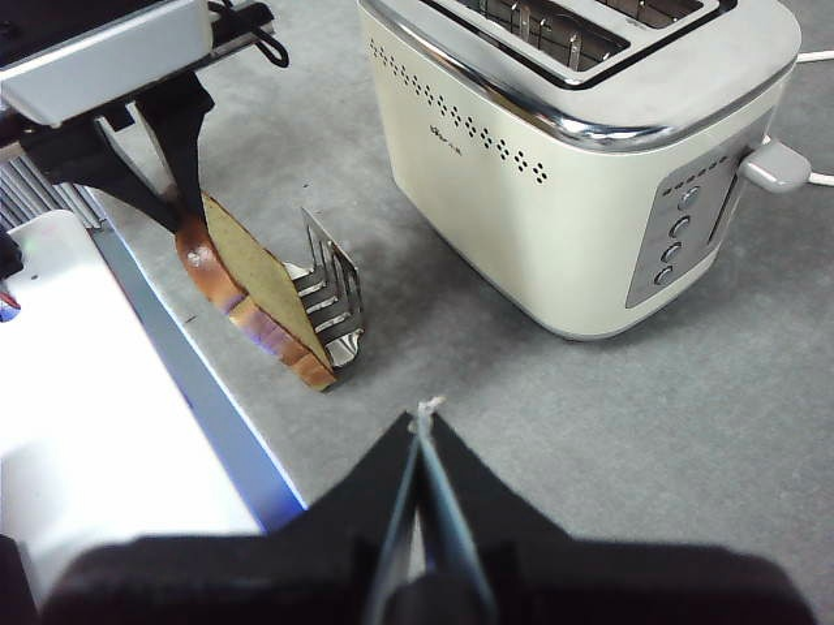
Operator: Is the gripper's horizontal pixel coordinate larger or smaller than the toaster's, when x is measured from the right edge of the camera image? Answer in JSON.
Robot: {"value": "larger"}
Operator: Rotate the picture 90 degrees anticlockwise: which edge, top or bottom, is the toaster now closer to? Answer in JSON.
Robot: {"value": "top"}
